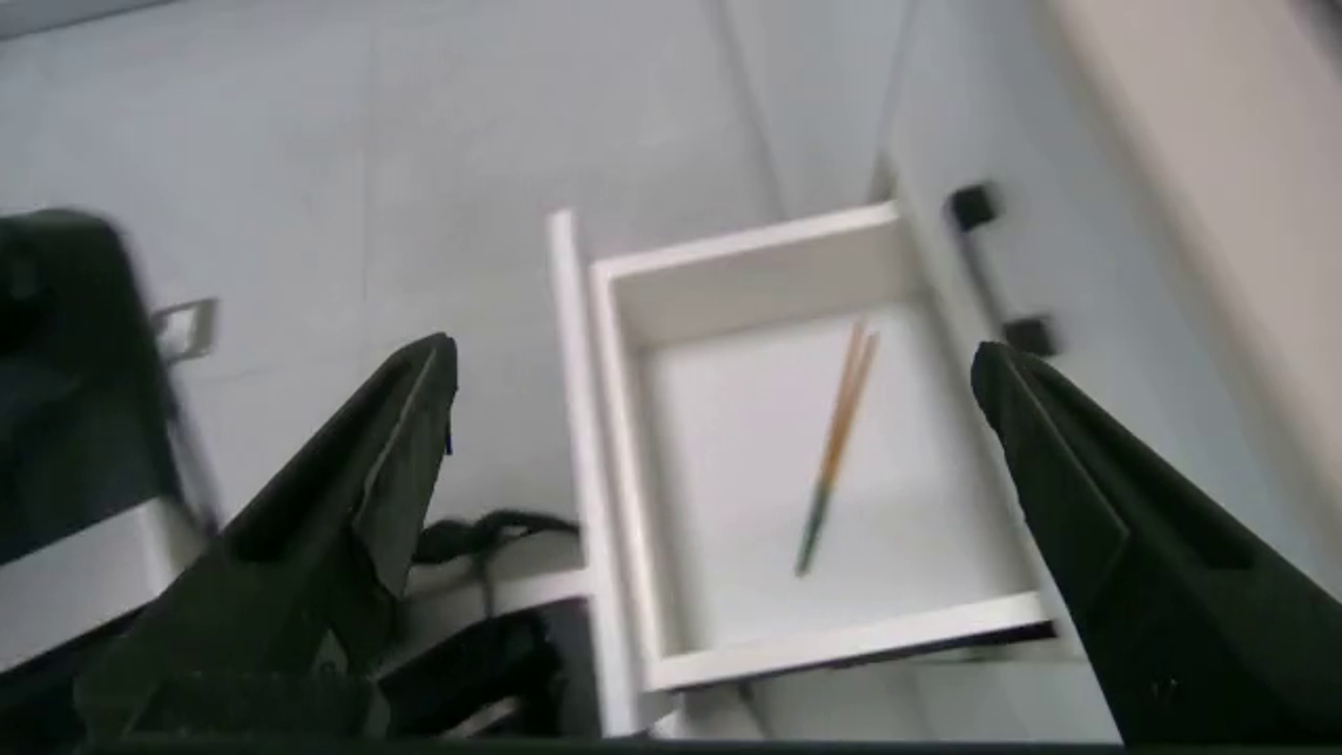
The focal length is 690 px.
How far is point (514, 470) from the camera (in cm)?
101.8
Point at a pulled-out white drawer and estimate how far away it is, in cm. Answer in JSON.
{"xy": [705, 324], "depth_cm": 64.0}
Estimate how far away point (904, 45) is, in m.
0.409
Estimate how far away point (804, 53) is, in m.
0.643
